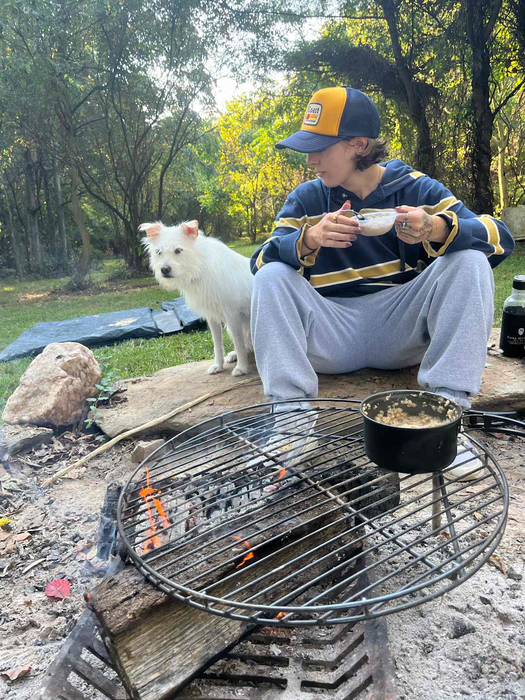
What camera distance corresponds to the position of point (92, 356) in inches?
123

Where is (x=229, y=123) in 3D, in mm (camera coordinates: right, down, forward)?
(-950, -6516, 13859)

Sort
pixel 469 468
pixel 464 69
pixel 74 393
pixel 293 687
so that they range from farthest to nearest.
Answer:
pixel 464 69, pixel 74 393, pixel 469 468, pixel 293 687

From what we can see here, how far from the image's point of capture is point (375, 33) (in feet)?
25.2

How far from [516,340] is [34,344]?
442 centimetres

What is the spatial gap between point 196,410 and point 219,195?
14173 millimetres

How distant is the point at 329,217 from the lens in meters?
1.96

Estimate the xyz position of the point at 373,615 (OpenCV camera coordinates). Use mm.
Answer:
(219, 523, 948)

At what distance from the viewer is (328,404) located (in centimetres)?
238

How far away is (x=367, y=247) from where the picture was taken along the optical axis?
245 centimetres

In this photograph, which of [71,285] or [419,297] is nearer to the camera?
[419,297]

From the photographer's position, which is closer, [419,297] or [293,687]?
[293,687]

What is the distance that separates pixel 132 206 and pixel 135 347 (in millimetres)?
7196

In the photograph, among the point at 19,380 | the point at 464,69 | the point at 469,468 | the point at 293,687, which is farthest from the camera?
the point at 464,69

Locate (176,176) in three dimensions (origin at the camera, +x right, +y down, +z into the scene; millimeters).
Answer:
(-2175, -4381, 12188)

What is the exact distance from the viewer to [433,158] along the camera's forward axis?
7.99 metres

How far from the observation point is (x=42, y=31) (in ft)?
26.9

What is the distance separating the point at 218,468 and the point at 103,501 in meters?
0.51

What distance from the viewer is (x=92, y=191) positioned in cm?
1073

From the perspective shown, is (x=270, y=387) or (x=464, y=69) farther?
(x=464, y=69)

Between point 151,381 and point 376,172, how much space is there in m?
1.95

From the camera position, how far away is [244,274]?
3.41 meters

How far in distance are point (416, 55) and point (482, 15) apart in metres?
0.99
